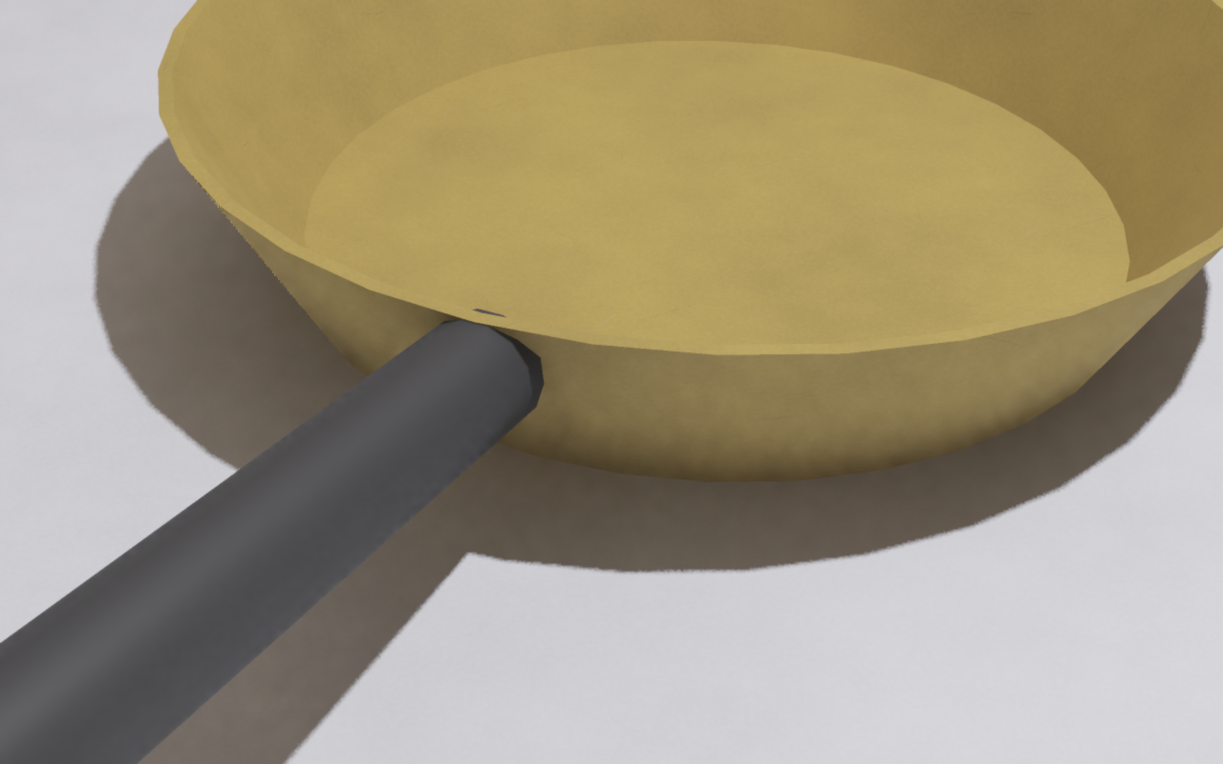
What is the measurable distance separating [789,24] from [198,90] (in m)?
0.173

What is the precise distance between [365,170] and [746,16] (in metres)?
0.122

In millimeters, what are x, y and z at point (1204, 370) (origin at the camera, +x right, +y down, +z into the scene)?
(122, -2, 381)

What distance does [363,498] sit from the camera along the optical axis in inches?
10.43

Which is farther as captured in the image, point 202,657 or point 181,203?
point 181,203

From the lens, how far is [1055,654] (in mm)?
311

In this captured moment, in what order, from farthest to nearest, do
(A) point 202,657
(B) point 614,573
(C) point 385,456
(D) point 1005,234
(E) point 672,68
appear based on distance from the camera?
1. (E) point 672,68
2. (D) point 1005,234
3. (B) point 614,573
4. (C) point 385,456
5. (A) point 202,657

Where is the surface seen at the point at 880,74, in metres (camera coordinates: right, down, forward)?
(0.070, -0.080, 0.485)

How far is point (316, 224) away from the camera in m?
0.419

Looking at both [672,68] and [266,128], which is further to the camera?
[672,68]

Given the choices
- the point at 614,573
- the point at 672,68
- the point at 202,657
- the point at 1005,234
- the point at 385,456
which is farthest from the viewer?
the point at 672,68

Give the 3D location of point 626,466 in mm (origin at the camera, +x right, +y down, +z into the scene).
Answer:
(3, 16, 348)

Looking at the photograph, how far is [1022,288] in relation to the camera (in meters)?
0.399

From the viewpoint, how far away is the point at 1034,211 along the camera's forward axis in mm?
427

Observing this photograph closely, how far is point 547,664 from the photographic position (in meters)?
0.308

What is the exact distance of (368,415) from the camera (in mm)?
277

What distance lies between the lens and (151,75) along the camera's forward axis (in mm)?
490

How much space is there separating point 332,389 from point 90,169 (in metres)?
0.115

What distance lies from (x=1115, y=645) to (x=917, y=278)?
11.3 cm

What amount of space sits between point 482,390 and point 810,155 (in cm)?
17.4

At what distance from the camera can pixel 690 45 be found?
49.9 cm

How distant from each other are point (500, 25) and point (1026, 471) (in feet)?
0.674
